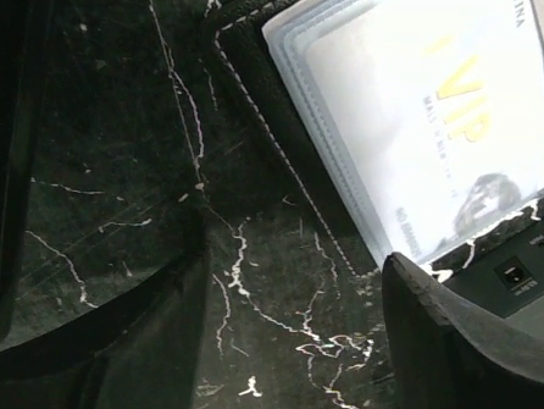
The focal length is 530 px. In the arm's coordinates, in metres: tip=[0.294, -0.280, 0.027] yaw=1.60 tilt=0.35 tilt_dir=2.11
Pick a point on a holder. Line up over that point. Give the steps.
Holder: at (265, 70)
Going straight down, the gripper lands at: (283, 234)
Offset right in the image: about -0.005 m
Offset up in the image: about 0.057 m
Image right, in the arm's axes = (cos(yaw), sin(yaw)) = (cos(1.60), sin(1.60)) = (-0.029, 1.000)
Image up, in the arm's axes = (-sin(yaw), cos(yaw)) = (-1.000, -0.029)
Move = offset right * image right + offset up * image up = -0.005 * (-0.029, 1.000) + 0.057 * (-1.000, -0.029) = (-0.057, -0.007) m
New position = tip + move = (0.294, -0.280) + (-0.057, -0.007) = (0.237, -0.287) m
Distance to move = sqrt((-0.057)^2 + (-0.007)^2) = 0.057 m
Already lined up (within 0.02 m)? 0.057 >= 0.02, so no
